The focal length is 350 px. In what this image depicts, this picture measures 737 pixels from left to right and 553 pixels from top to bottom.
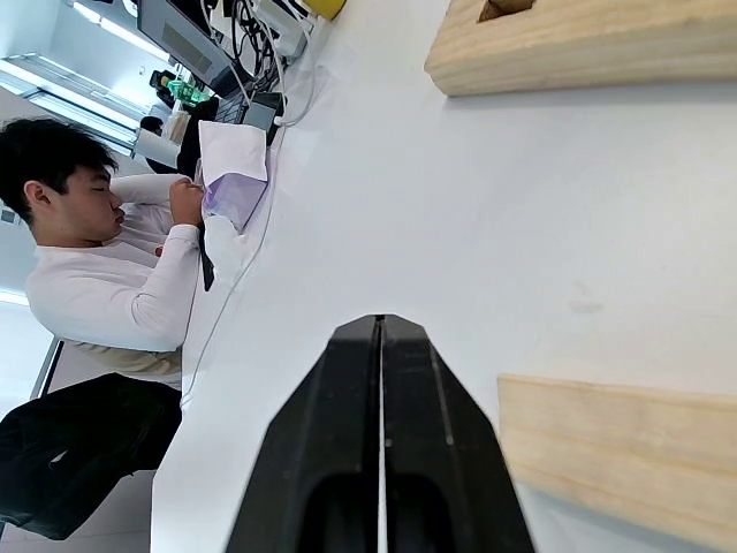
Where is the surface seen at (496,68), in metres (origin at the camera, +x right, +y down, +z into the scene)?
(0.060, -0.117, 0.175)

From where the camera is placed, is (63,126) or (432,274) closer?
(432,274)

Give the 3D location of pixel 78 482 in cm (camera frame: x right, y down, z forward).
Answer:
(-74.2, 45.0, 86.2)

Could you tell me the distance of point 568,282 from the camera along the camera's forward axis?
138 millimetres

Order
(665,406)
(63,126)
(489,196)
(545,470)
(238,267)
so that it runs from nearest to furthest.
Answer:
(665,406) < (545,470) < (489,196) < (238,267) < (63,126)

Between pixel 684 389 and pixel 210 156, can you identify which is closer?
pixel 684 389

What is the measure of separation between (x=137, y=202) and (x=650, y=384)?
47.22 inches

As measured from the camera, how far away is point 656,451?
0.100m

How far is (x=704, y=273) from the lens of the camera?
10.6cm

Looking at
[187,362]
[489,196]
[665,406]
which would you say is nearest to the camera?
[665,406]

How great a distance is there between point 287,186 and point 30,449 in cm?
105.5

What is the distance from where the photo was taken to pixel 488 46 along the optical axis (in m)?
0.171

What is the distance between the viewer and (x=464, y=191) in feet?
0.641

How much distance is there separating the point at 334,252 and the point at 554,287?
7.53 inches

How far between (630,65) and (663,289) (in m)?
0.087

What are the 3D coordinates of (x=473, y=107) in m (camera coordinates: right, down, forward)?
(0.057, -0.114, 0.206)

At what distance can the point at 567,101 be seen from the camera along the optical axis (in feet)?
0.521

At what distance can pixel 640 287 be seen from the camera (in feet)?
0.388

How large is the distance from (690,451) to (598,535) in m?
0.041

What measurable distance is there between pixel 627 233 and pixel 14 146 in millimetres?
1042

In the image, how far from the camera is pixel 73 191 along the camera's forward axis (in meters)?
0.747

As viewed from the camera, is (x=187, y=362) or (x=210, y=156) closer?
(x=210, y=156)

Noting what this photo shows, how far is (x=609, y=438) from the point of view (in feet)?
0.360
